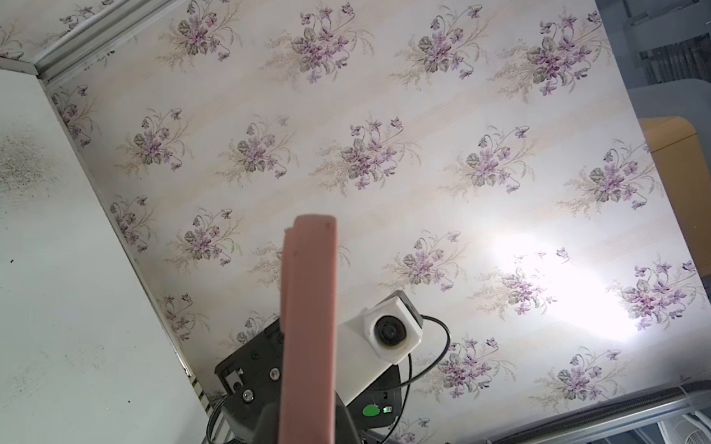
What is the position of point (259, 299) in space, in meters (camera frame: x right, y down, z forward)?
(-0.209, 0.152, 0.790)

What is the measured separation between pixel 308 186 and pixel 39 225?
17.72 inches

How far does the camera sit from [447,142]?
0.73 meters

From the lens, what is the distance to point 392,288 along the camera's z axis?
789 millimetres

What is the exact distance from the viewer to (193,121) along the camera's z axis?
2.331ft

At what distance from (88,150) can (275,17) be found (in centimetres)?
45.9

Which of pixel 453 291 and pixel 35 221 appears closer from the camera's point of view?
pixel 35 221

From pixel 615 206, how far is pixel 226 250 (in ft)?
2.43

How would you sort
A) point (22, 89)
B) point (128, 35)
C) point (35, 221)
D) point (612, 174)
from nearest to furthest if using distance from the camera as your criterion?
point (35, 221)
point (22, 89)
point (128, 35)
point (612, 174)

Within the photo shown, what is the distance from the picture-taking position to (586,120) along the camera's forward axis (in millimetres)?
726

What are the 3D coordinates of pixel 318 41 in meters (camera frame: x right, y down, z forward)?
(-0.072, -0.314, 0.688)

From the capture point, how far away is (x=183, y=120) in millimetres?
709

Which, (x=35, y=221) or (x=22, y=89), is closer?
(x=35, y=221)

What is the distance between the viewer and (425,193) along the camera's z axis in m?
0.75

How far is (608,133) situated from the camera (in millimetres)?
730

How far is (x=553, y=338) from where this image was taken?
0.81 metres

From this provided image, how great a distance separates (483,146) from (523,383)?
454 millimetres

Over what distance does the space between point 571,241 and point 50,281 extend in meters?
0.88

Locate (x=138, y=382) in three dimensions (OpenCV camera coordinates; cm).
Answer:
(-36.1, 24.8, 59.0)

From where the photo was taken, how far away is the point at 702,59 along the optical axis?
2173 millimetres

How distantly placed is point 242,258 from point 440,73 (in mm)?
511

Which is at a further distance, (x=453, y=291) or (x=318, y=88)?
(x=453, y=291)

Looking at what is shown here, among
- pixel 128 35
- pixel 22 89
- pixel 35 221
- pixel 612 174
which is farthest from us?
pixel 612 174
